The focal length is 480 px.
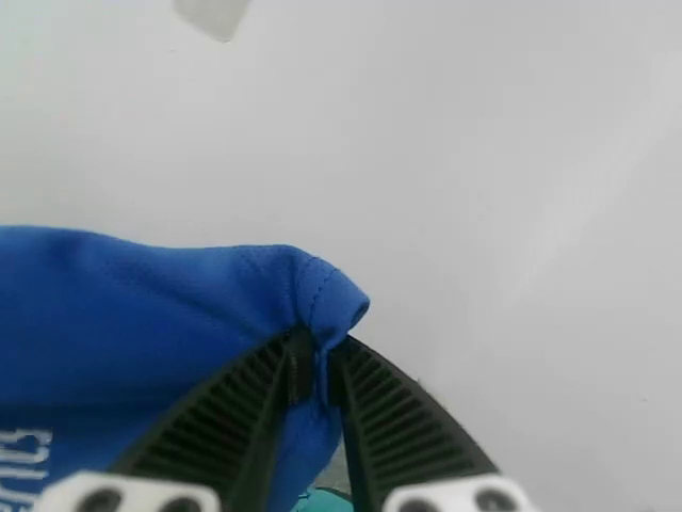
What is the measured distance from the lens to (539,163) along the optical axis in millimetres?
573

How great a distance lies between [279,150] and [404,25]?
0.598 feet

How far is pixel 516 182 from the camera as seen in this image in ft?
1.924

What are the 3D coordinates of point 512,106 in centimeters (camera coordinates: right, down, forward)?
(17.6, -16.5, 52.9)

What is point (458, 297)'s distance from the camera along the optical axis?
2.225 ft

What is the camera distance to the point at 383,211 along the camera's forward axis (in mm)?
594

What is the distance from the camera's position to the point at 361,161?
0.554m

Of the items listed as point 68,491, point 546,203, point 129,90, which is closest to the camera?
point 68,491

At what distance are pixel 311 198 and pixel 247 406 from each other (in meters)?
0.483

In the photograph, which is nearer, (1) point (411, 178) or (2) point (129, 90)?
(2) point (129, 90)

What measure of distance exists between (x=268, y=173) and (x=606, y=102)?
383 mm

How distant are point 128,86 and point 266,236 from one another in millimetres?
214

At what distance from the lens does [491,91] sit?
51.5 cm

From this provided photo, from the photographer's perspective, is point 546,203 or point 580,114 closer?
point 580,114

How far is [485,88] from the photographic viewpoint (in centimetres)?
51.3

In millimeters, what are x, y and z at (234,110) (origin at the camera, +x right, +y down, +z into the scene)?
(-123, -154, 507)

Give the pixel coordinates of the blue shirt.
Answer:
[129, 309]

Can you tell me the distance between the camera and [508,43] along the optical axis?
1.590ft
